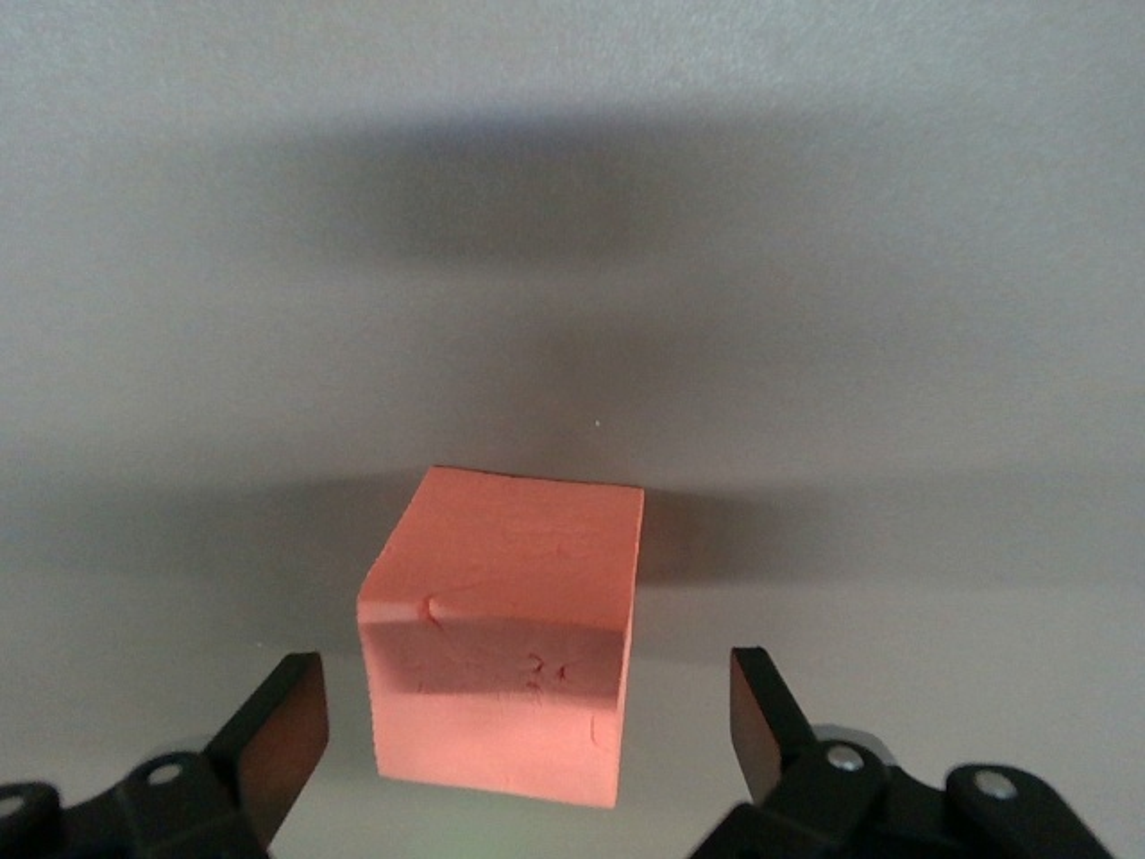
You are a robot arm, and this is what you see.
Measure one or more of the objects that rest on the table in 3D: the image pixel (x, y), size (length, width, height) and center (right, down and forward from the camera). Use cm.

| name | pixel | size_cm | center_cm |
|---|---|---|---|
| orange foam cube | [496, 616] | [6.2, 6.0, 5.1] | [-1.5, 5.1, 18.0] |

